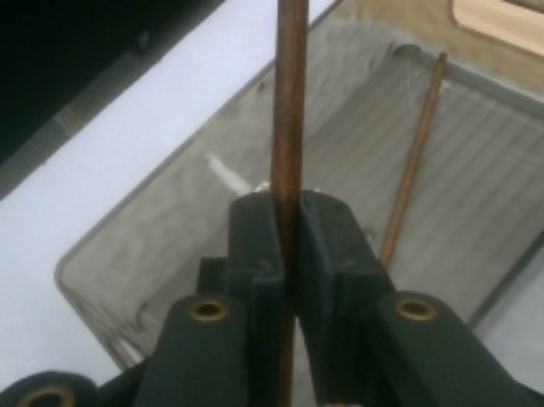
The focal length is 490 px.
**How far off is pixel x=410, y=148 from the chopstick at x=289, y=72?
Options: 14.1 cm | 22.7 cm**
22.7 cm

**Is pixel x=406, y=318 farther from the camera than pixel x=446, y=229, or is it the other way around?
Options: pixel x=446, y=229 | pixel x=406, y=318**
pixel x=446, y=229

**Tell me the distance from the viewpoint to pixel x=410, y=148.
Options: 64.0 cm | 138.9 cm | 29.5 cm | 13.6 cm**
29.5 cm

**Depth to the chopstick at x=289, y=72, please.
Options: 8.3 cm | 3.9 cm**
8.3 cm

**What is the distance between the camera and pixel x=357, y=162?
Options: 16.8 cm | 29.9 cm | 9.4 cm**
29.9 cm

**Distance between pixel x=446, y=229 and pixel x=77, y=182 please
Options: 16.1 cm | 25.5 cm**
25.5 cm

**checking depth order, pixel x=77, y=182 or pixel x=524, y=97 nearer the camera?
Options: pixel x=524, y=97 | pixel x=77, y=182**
pixel x=524, y=97

